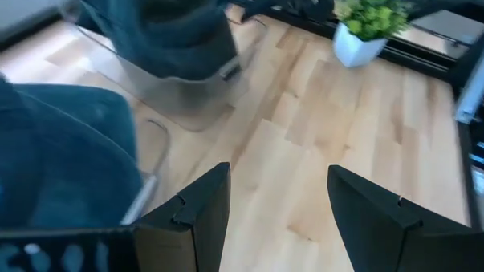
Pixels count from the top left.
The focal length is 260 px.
<question>fingertips to the small potted plant at 372,14 under 200 mm? Reply YES or NO.</question>
<answer>NO</answer>
